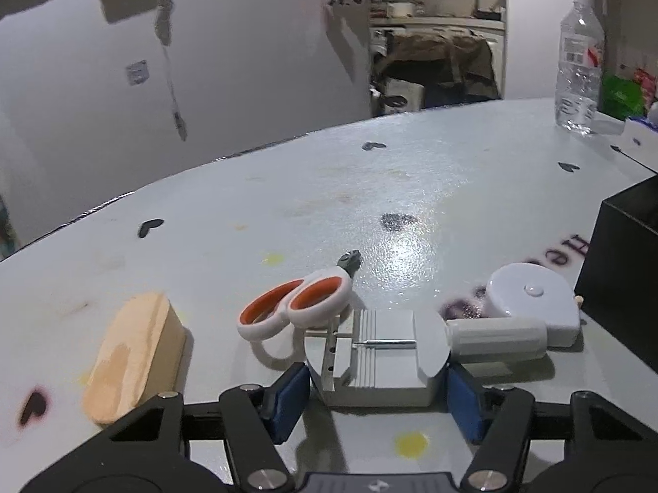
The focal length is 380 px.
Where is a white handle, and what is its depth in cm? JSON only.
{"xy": [498, 344], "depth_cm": 14.8}
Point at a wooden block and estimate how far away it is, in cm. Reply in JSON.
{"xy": [134, 362], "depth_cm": 14.8}
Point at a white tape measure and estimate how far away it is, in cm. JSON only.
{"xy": [531, 302], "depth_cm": 18.3}
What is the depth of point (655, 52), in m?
1.258
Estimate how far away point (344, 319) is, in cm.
16.0
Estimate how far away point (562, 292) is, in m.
0.187
